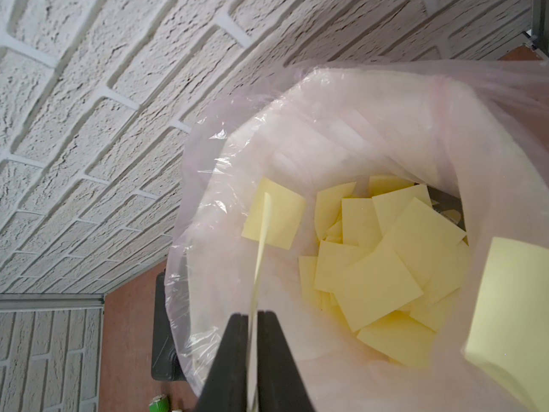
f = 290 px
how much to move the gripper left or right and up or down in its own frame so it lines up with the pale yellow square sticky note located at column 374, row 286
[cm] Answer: right by 11.2 and down by 13.0
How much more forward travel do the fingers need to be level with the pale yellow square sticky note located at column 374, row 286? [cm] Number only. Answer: 13.7
